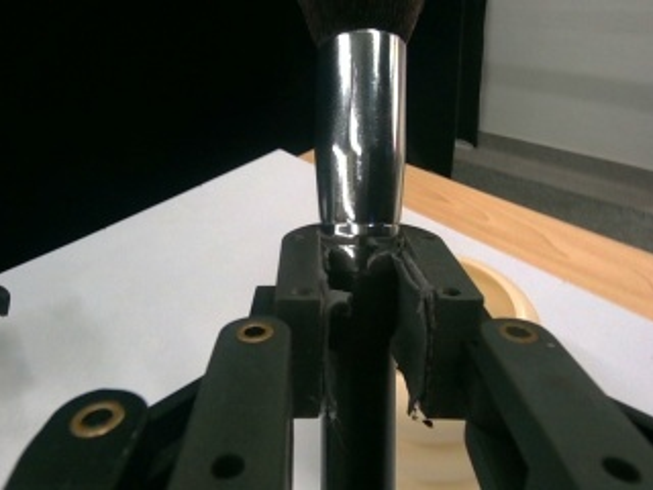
So how much further back is the spot at 421,64 than the spot at 370,264, then, in centimetres?
Answer: 119.7
What's the camera's distance to the spot at 113,64, in centimetres?
Answer: 70.8
Identify the one closer to the camera: the spot at 439,66 or the spot at 513,358.
Answer: spot at 513,358
In terms of depth, which comes first from the camera: the spot at 205,94 or the spot at 449,321?
Answer: spot at 449,321
Find the real distance, not the image one, between the spot at 370,264 and the spot at 113,64. In centimetres, please.
Answer: 77.0
The spot at 205,94 is how far from the spot at 439,66, in centimetres?
Answer: 75.2
